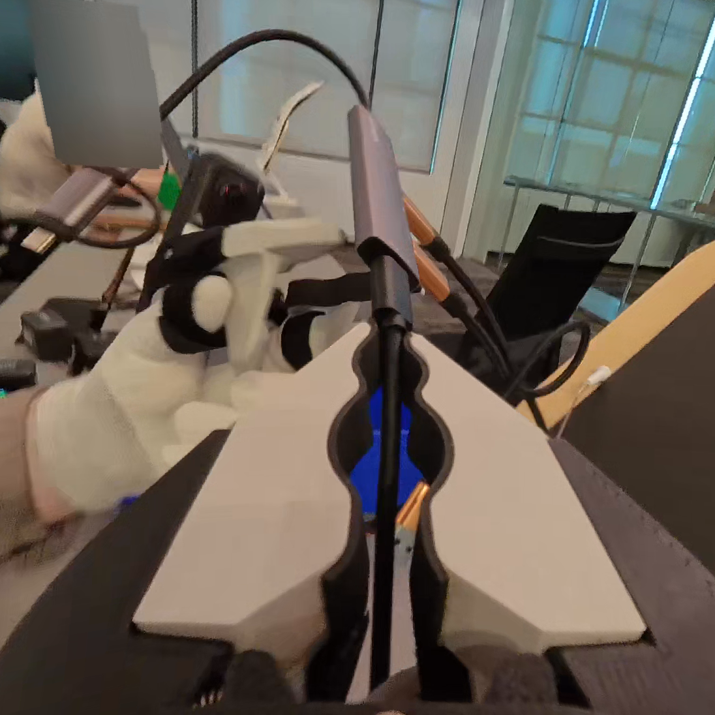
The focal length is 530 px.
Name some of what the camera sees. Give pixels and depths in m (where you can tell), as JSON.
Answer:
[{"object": "blue bin", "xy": [376, 445]}, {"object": "thin black lead", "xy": [385, 506], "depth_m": 0.128}, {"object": "slim grey metal usb hub", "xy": [376, 194], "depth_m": 0.163}]

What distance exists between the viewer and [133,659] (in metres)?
0.060

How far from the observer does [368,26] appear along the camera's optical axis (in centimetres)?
477.0

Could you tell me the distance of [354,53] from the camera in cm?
482.7

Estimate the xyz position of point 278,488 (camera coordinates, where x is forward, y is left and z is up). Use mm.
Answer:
(83, 12, -21)

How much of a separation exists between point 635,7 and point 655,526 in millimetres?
6488

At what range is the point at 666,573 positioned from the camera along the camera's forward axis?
67 mm

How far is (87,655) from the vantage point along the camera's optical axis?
0.199 ft

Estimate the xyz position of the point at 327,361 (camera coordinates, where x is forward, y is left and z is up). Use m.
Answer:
(0.116, 0.006, -0.001)

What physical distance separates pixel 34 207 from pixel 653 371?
6.810 ft

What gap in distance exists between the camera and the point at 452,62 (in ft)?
16.452

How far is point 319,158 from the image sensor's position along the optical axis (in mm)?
5017

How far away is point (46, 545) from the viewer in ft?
1.383
